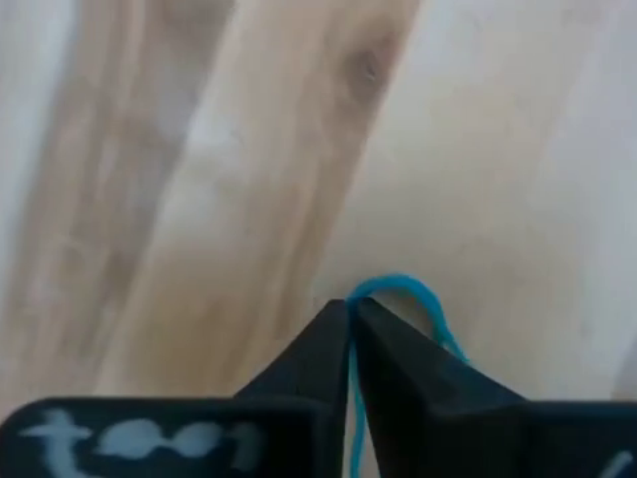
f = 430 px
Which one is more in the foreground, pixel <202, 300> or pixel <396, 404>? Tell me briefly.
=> Closer: pixel <396, 404>
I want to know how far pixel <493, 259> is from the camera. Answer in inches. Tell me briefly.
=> Looks like 4.5 inches.
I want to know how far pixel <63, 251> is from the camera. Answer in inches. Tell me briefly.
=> Pixel <63, 251> sits about 4.4 inches away.
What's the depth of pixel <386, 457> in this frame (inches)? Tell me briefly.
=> 3.1 inches, roughly.
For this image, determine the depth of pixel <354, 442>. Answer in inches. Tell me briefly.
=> It's 4.6 inches away.
